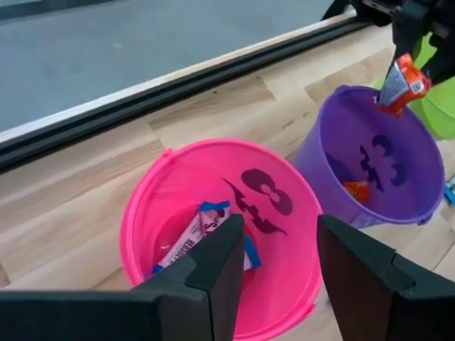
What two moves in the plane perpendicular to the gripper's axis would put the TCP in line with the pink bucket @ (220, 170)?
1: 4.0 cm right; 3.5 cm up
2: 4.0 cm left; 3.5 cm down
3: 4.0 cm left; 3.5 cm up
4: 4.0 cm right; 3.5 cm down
2
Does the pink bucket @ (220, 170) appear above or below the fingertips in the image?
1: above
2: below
1
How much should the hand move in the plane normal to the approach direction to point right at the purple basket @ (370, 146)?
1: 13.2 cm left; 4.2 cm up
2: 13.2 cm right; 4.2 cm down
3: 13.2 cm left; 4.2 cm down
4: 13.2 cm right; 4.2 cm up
2
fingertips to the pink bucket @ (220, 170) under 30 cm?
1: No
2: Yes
2
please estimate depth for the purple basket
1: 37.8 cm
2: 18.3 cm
1
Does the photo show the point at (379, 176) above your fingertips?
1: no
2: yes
2
